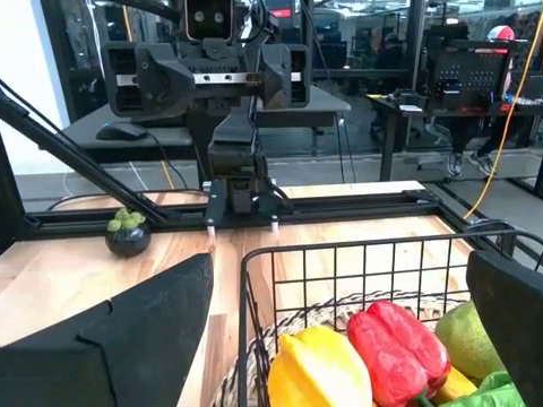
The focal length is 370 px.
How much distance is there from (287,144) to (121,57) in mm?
3261

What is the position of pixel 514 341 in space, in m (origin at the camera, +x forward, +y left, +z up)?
(0.080, -0.057, -0.033)

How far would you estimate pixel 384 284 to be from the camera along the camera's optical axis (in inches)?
18.87

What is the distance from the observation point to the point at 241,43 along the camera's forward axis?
0.36 meters

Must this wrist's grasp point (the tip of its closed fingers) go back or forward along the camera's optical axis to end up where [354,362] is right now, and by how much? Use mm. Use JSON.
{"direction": "forward", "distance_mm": 150}

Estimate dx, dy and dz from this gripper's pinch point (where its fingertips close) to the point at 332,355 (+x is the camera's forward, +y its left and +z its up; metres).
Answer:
(0.157, -0.022, -0.092)

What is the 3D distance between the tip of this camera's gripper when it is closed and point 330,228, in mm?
527

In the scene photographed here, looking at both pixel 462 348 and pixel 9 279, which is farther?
pixel 9 279

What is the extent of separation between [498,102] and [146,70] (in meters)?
2.38

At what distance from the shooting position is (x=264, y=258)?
0.55 m

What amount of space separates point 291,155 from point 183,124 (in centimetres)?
263.4

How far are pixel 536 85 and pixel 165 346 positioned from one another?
290.4 cm

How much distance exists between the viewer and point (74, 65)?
342.1 centimetres

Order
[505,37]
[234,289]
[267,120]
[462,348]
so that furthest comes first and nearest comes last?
[505,37], [267,120], [234,289], [462,348]

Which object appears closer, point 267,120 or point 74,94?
point 267,120

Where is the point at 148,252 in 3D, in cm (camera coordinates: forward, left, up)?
(57.9, 18.3, -7.4)

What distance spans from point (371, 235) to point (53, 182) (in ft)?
10.09

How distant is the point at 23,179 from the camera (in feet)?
10.33

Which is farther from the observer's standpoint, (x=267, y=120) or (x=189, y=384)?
(x=267, y=120)

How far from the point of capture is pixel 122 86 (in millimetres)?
392

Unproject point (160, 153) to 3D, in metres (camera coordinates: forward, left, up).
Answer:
(0.956, 0.275, 0.126)

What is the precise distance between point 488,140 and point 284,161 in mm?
1798

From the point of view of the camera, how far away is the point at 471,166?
2.98m

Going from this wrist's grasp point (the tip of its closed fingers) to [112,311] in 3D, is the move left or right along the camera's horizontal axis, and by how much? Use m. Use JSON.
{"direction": "left", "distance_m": 0.052}

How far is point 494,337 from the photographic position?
88mm

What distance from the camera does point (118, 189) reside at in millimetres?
608

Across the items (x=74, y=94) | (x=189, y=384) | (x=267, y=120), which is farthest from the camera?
(x=74, y=94)
